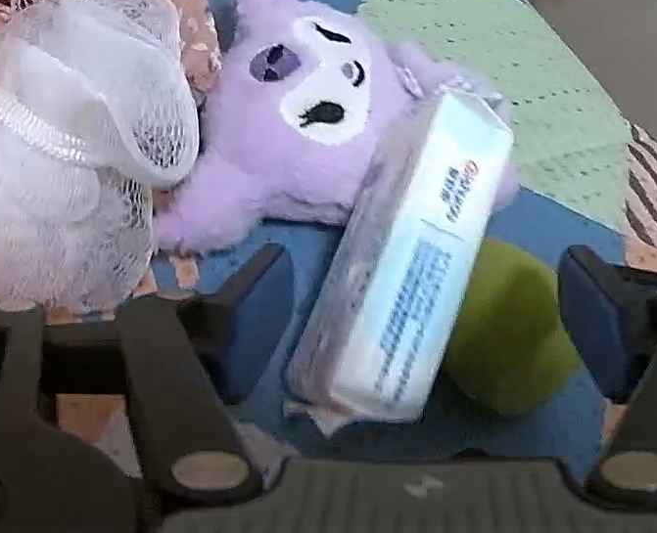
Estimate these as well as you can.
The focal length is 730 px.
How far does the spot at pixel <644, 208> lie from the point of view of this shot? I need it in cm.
The camera is 25.4cm from the spot at pixel <644, 208>.
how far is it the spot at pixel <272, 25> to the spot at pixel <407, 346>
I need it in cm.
Around 11.0cm, point to point.
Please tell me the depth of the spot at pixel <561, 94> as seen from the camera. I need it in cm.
28.2cm, roughly.
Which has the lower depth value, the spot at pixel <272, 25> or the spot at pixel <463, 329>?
The spot at pixel <463, 329> sits closer.
